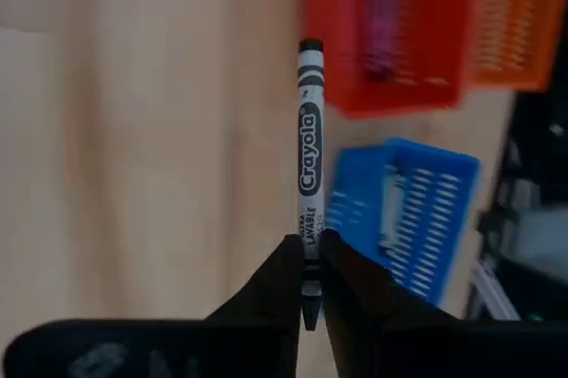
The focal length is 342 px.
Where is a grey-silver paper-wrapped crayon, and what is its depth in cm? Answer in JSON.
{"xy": [308, 167], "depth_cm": 9.8}
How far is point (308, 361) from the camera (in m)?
0.307
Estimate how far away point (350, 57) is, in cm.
25.2
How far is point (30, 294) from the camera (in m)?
0.186
